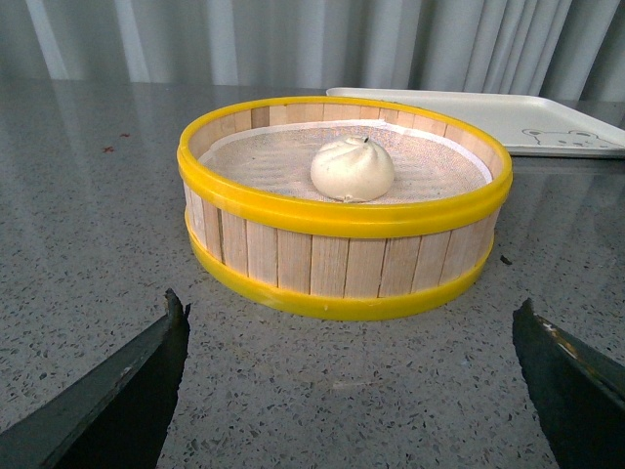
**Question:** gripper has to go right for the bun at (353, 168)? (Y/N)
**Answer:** Y

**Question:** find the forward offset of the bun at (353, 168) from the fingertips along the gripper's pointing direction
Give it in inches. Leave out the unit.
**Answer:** 6.7

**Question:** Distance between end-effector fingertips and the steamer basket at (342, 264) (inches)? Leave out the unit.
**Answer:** 3.5

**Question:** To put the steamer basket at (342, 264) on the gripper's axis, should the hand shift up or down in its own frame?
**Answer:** down

